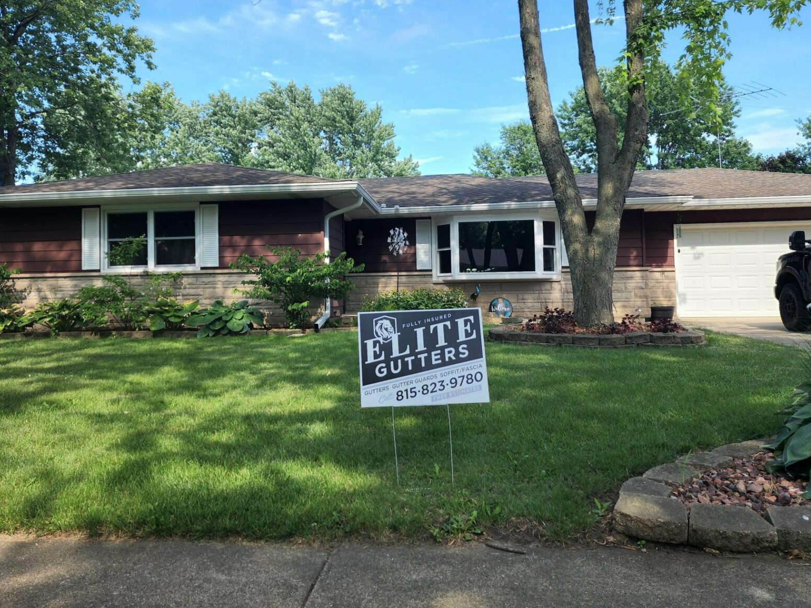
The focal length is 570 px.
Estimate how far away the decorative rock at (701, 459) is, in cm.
334.8
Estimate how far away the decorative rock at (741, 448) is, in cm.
351.8
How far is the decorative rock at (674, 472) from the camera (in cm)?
314.3
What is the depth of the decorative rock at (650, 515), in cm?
270.3
